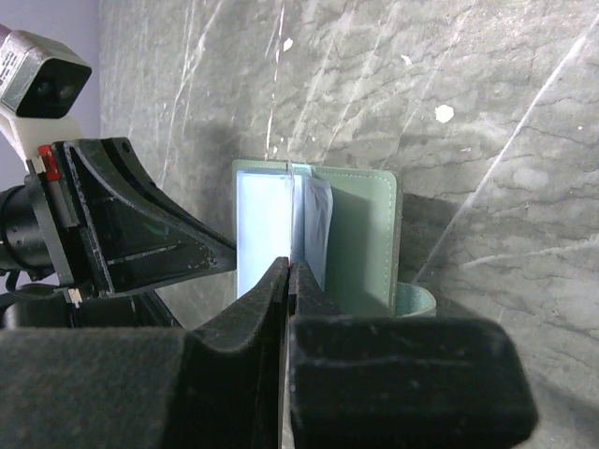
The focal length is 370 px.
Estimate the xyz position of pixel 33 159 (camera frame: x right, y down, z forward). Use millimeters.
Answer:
(-154, -35, 205)

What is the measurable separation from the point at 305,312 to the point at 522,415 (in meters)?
0.06

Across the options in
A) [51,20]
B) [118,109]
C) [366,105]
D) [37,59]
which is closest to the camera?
[366,105]

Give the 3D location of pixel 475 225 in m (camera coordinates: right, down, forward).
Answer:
(0.061, 0.001, 0.132)

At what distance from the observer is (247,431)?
61 mm

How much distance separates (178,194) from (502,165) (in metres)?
0.30

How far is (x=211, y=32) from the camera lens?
28.1cm

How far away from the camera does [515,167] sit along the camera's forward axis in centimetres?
12.1

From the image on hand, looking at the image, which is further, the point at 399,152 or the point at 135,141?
the point at 135,141

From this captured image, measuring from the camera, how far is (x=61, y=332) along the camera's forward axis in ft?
0.11

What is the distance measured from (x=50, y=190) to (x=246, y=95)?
132 millimetres

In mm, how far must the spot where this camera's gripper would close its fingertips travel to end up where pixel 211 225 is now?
170

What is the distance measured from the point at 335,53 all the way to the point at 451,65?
65 mm

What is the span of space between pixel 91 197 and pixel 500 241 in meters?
0.22

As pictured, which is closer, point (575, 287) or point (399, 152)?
point (575, 287)

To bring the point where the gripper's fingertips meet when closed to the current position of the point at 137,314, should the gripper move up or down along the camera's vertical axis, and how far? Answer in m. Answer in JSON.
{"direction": "down", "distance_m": 0.094}

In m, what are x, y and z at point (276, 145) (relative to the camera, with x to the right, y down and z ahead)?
(-0.018, -0.046, 0.224)

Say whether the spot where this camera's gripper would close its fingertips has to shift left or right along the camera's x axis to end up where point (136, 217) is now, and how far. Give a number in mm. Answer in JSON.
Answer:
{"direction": "left", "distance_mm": 104}

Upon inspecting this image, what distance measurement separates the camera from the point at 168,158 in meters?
0.37

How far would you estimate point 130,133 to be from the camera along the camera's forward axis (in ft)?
1.54

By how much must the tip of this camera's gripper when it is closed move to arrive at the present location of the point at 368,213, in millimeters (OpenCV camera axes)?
(24, -20, -22)

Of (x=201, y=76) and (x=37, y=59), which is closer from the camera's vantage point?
(x=37, y=59)

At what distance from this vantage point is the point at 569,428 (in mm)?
113

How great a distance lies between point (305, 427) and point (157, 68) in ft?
1.38

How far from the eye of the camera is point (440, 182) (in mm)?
142

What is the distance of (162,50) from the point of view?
365mm

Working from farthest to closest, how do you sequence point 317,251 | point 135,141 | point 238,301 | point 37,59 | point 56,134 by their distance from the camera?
point 135,141 → point 56,134 → point 37,59 → point 317,251 → point 238,301
